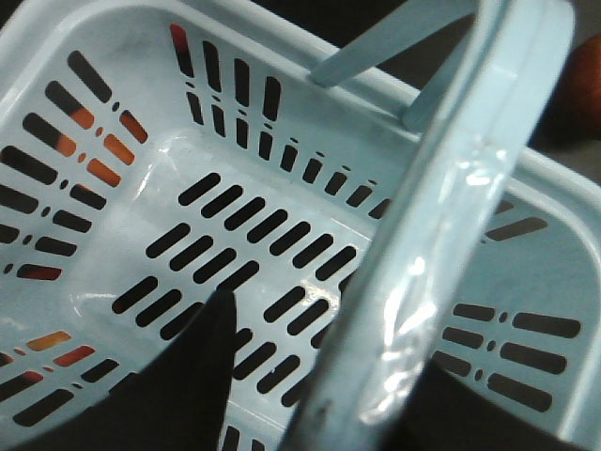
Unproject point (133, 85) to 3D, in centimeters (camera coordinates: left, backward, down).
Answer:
(8.5, -25.4, -6.5)

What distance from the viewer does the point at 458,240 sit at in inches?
2.91

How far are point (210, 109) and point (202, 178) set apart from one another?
0.059 metres

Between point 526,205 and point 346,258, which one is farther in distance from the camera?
point 346,258

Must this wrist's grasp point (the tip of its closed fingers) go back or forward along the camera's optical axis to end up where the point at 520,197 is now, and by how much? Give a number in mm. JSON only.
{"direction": "forward", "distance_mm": 68}

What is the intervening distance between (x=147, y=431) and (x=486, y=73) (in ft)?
0.246

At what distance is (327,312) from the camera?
0.317 meters

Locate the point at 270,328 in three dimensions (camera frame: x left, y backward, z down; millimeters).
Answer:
(13, -314, 84)

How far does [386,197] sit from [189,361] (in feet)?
0.685

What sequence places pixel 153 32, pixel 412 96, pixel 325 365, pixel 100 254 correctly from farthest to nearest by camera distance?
pixel 100 254
pixel 153 32
pixel 412 96
pixel 325 365

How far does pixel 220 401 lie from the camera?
70 mm

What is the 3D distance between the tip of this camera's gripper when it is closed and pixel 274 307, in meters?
0.199

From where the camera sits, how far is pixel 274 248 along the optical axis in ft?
1.047

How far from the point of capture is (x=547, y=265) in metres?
0.208

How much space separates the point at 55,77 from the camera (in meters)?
0.199

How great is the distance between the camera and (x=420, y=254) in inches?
2.86

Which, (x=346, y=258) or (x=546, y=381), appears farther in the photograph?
(x=346, y=258)

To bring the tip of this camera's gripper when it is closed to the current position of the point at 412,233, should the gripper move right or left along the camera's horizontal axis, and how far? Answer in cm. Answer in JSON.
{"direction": "right", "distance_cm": 1.9}

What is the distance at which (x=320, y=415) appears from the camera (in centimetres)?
6.4

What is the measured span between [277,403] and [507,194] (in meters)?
0.205

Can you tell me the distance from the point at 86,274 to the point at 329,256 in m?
0.162

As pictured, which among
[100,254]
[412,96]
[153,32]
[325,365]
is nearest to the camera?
[325,365]

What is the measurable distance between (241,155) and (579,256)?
208mm

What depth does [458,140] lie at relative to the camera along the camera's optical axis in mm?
76

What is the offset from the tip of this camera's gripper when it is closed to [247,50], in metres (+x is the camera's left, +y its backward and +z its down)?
(0.018, -0.071, -0.094)

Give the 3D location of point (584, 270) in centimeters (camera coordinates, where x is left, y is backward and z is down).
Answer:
(-12.0, -19.0, 2.7)

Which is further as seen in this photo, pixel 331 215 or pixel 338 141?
pixel 331 215
